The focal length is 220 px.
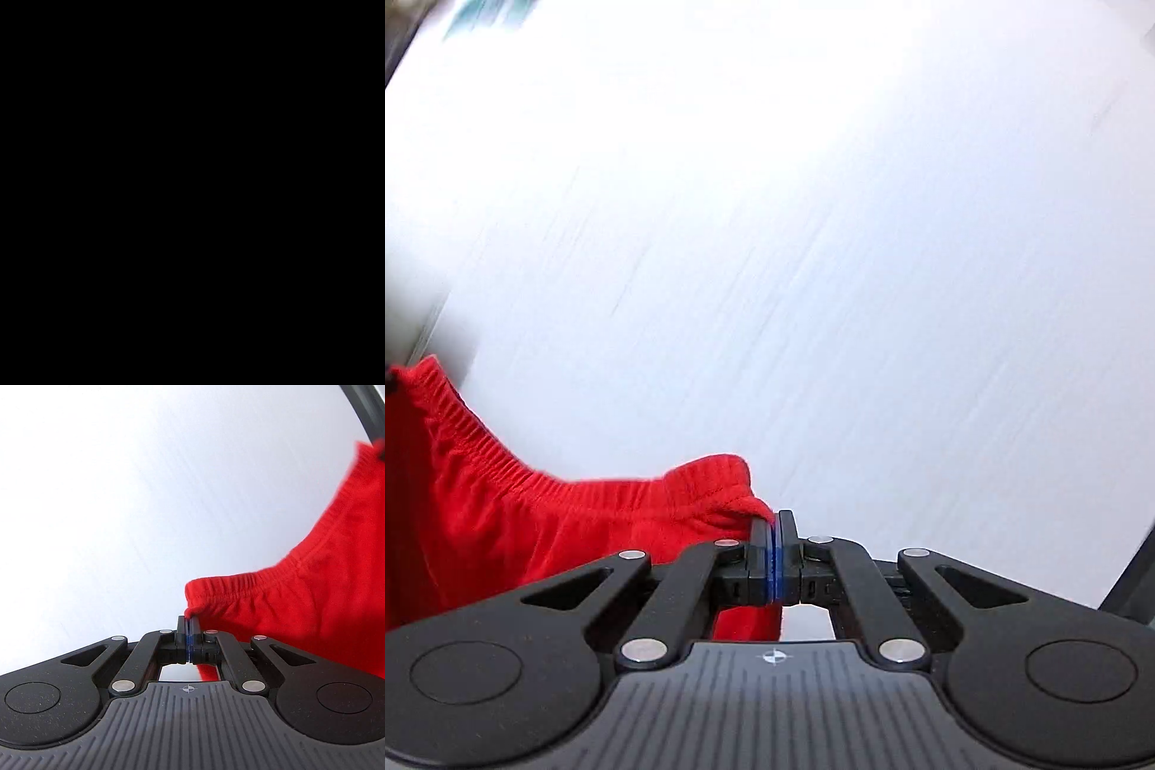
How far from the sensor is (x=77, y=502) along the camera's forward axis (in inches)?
23.44

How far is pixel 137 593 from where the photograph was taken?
64.8 cm

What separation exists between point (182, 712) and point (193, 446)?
2.088 ft

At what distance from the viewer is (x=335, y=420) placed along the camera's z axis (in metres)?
0.497

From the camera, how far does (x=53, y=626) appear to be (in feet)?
2.240

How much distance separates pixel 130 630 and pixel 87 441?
620 mm

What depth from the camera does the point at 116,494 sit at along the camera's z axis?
0.588 metres

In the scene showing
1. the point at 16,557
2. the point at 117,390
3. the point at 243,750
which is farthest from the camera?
the point at 16,557

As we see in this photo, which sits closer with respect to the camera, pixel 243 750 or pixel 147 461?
pixel 243 750

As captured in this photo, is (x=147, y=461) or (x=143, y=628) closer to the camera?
(x=147, y=461)

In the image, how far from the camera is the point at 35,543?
625mm

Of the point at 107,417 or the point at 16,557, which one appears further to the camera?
the point at 16,557

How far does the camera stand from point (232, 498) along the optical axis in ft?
1.897

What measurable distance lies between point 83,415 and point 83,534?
16.17 inches

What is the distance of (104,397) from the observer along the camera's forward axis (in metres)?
0.514

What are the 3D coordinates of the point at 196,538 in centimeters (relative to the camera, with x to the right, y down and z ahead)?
(1.2, -10.6, 60.7)

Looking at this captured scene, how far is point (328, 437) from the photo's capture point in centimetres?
51.3

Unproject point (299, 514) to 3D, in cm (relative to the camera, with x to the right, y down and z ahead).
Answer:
(30.7, -18.2, 57.7)

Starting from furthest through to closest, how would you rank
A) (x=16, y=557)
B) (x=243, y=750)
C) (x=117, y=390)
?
(x=16, y=557), (x=117, y=390), (x=243, y=750)

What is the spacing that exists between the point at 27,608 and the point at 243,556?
2.565ft

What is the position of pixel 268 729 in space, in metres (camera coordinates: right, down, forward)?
(0.019, 0.039, 0.045)

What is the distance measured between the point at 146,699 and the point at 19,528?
849mm
